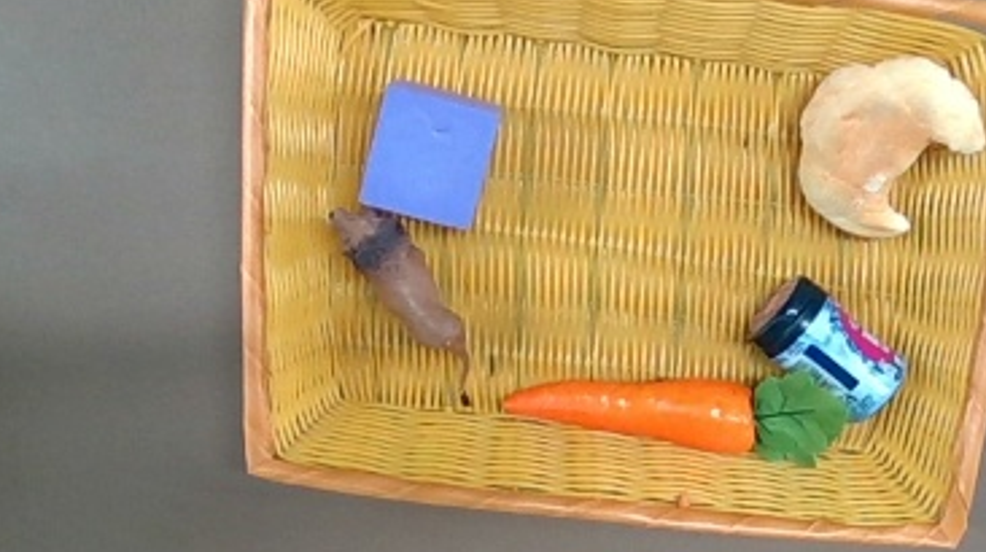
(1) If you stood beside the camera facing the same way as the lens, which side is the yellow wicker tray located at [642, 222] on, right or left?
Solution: Right.
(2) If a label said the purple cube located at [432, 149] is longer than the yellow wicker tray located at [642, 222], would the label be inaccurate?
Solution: Yes.
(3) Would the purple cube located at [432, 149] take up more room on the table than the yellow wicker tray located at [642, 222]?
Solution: No.
